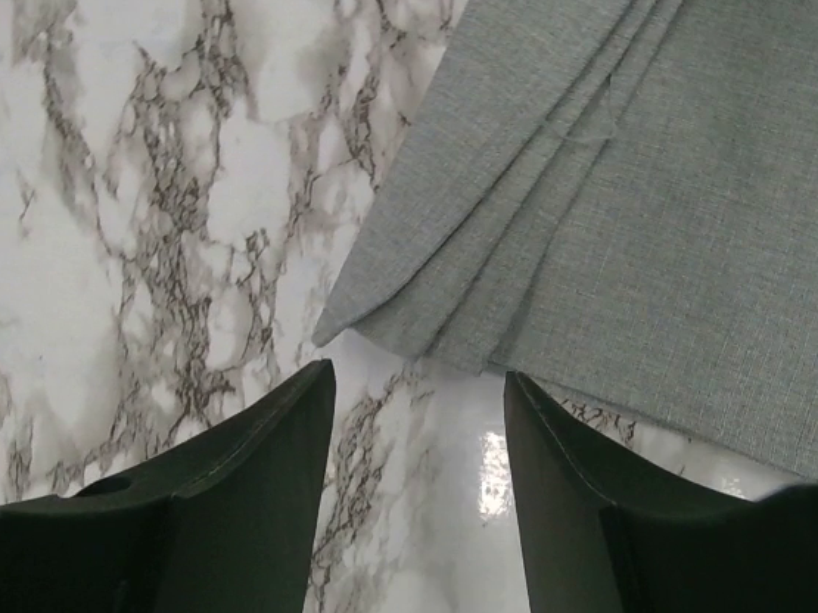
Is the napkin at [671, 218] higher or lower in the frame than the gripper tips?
Higher

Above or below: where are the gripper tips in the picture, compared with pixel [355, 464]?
Above

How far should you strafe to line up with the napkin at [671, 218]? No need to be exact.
Right 4 inches

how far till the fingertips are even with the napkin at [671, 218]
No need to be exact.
Around 3 inches

